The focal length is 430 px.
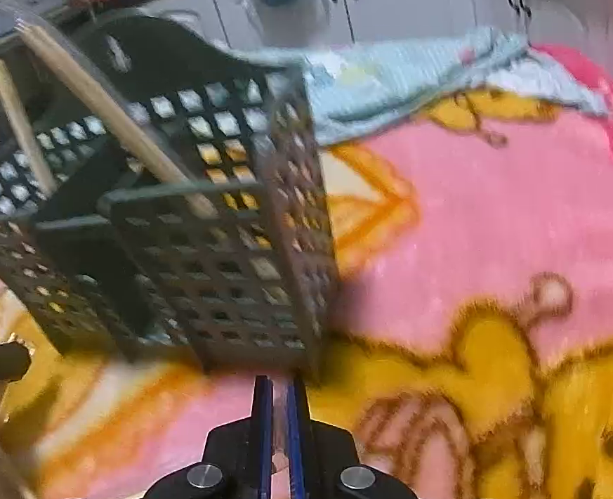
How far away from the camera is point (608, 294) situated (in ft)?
0.605

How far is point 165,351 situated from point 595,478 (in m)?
0.212

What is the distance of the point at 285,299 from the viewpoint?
0.161 metres

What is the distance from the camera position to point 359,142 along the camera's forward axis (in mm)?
348

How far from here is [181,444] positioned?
0.581ft

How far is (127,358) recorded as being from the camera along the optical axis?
21.8 centimetres

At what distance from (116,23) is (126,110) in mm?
52

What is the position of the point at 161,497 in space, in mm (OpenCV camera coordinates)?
(-26, 45, 66)

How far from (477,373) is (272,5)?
4.243 ft

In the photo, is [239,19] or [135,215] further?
[239,19]

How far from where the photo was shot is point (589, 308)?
182mm

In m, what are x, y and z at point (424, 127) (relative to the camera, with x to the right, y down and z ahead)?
(0.101, -0.104, 0.349)

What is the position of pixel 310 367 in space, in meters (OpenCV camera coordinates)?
(0.002, 0.053, 0.188)

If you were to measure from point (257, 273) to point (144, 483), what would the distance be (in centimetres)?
11.1

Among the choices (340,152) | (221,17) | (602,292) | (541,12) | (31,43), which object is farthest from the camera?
(221,17)

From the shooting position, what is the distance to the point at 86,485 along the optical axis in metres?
0.165

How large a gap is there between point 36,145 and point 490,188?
28.4 centimetres

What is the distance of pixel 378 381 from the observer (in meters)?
0.184

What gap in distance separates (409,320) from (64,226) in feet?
0.531

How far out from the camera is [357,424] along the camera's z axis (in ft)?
0.560

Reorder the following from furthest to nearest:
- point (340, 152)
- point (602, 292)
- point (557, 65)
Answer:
point (557, 65), point (340, 152), point (602, 292)

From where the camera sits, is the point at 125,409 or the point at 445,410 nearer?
the point at 445,410

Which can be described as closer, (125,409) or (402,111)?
(125,409)
